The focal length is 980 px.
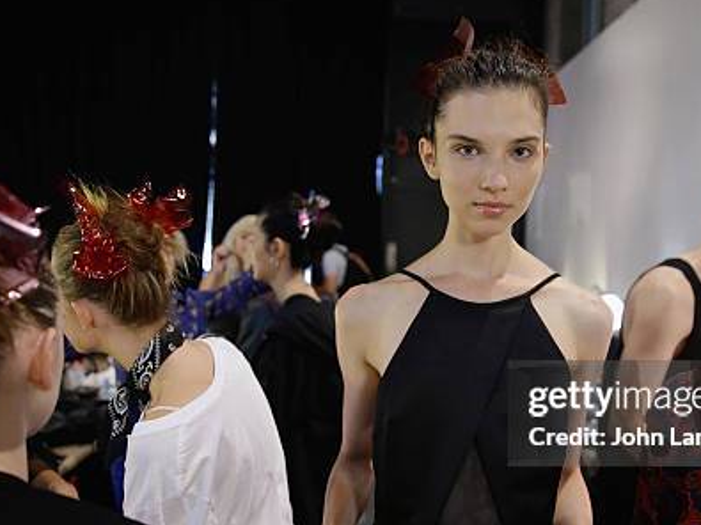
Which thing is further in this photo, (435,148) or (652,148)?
(652,148)

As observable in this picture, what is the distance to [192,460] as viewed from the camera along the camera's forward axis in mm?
1530

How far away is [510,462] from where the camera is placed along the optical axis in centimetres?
137

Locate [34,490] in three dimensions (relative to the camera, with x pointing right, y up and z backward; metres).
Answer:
(-0.30, -0.22, -0.94)

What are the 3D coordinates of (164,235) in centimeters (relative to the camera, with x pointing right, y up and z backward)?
(-32, 5, -169)

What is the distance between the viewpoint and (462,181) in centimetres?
140

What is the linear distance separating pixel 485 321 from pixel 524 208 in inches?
7.1

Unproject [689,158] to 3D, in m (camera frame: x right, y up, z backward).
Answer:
(1.15, 0.35, -3.28)

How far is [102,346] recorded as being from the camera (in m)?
1.68

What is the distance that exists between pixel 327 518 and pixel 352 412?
176 mm

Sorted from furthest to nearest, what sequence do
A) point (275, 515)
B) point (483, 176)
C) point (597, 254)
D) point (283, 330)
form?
point (597, 254) > point (283, 330) > point (275, 515) > point (483, 176)

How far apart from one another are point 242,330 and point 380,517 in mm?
1631

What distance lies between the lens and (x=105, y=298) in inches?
63.9

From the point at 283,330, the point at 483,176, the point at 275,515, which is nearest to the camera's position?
the point at 483,176

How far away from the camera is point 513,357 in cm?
138

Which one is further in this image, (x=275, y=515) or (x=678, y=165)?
(x=678, y=165)

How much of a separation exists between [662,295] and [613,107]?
227 cm

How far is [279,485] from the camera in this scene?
1.73 meters

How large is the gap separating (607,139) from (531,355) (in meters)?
2.91

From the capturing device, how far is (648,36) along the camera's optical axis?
3.81 meters

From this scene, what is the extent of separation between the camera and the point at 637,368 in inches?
72.8

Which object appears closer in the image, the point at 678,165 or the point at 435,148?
the point at 435,148

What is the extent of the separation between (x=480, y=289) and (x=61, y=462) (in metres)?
2.11
